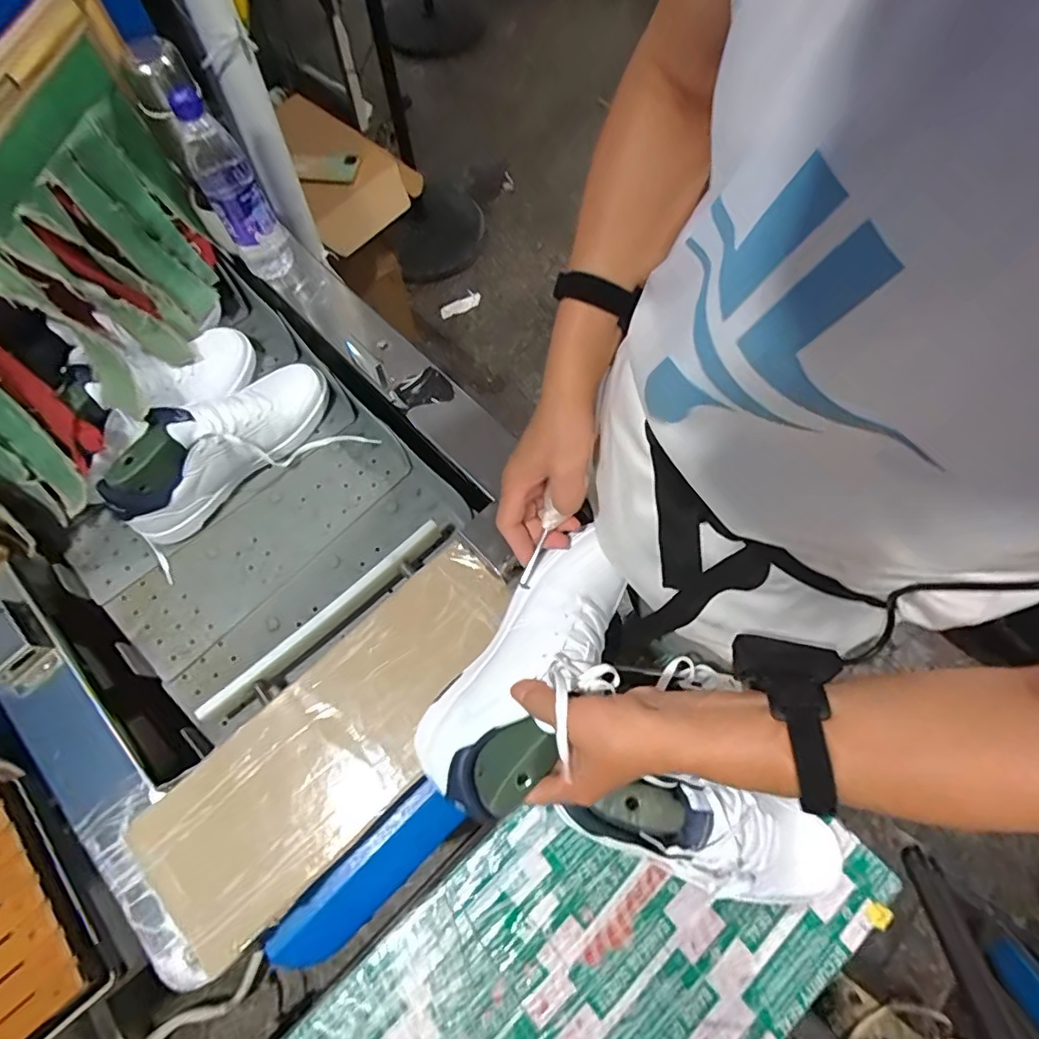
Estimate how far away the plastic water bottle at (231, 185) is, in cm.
68.6
